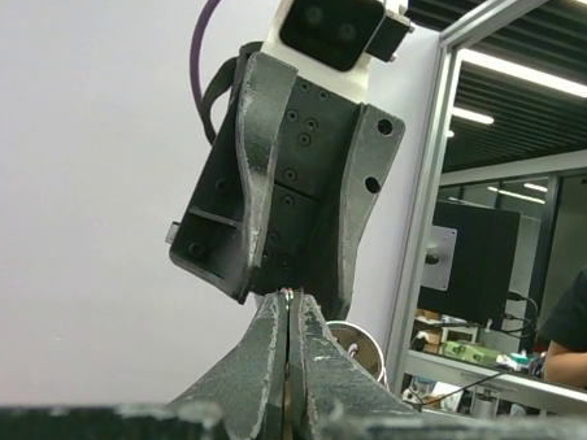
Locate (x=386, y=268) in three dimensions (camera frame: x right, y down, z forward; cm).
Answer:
(14.5, 7.6, 87.6)

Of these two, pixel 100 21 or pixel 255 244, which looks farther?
pixel 100 21

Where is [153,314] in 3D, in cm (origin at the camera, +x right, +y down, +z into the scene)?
(-19.8, 13.5, 79.4)

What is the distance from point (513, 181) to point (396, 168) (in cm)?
516.4

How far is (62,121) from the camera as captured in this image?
0.772 meters

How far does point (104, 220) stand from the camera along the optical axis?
78.2 centimetres

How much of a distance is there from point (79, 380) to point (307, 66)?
649 mm

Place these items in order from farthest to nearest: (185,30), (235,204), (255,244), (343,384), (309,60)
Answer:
(185,30)
(309,60)
(235,204)
(255,244)
(343,384)

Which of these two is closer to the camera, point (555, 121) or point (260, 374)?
point (260, 374)

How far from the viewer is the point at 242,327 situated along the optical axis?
0.819 meters

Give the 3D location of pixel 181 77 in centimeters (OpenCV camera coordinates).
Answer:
(-16.0, -20.4, 80.8)

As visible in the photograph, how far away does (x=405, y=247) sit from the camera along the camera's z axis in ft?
2.892

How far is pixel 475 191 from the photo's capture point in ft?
19.433

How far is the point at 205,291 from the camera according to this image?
0.810 m

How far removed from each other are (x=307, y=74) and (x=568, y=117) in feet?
15.952

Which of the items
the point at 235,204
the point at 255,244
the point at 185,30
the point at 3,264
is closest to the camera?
the point at 255,244

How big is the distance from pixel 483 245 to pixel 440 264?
83mm

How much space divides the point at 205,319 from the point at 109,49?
403mm

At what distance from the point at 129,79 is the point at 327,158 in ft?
1.979

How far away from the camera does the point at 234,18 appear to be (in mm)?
825

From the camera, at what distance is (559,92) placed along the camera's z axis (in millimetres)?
4165

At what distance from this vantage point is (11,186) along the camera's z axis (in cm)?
75.8
